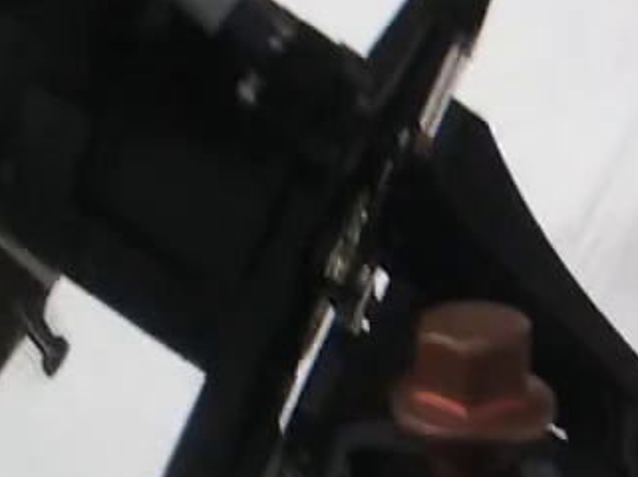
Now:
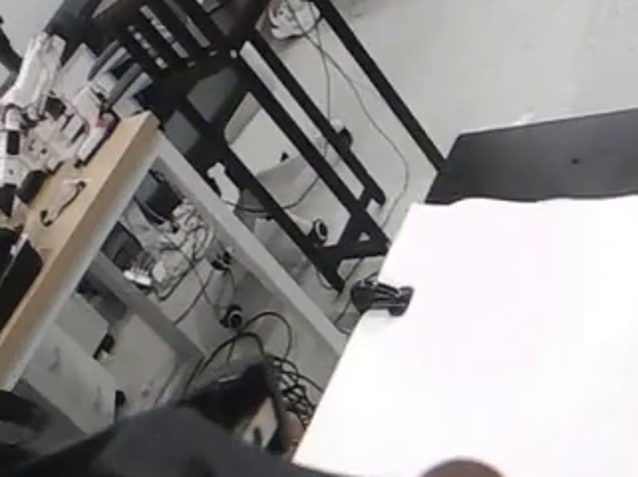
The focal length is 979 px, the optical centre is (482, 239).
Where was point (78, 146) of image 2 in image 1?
out of view
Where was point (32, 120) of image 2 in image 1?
out of view
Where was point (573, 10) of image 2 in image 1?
out of view
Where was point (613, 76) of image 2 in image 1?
out of view
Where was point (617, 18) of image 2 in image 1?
out of view
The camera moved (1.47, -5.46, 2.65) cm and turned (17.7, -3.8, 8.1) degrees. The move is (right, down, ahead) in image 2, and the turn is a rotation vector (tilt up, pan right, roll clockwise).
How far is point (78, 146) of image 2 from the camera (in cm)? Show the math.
Match in image 1: out of view, so can't triangulate
Estimated depth ≈ 129.0 cm
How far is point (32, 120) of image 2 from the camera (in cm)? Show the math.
Match in image 1: out of view, so can't triangulate
Estimated depth ≈ 132.1 cm
